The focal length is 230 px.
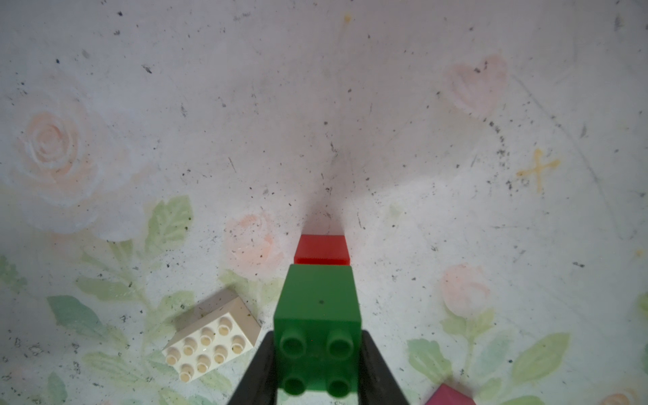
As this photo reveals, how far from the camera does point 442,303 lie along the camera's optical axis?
0.17 metres

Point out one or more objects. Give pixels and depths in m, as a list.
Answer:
- dark green brick (317, 308): 0.085 m

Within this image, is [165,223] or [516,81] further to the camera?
[165,223]

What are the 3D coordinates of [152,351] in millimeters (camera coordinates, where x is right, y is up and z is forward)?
(-140, -110, 191)

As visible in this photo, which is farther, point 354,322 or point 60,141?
point 60,141

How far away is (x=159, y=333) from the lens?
0.19 metres

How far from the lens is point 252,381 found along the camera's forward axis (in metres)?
0.07

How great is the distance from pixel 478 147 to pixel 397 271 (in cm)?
9.5

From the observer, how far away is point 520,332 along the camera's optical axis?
6.87 inches

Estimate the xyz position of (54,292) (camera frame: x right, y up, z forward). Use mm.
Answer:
(-212, -60, 182)

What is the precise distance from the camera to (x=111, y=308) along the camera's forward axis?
7.21 inches

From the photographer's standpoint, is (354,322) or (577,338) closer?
(354,322)

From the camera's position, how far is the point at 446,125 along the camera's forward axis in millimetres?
145

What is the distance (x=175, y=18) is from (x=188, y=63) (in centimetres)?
2.3

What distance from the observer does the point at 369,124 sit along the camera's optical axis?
0.15 meters

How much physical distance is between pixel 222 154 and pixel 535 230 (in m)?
0.22

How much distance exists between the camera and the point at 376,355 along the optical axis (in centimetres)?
7.7

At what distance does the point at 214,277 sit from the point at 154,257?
0.156 ft
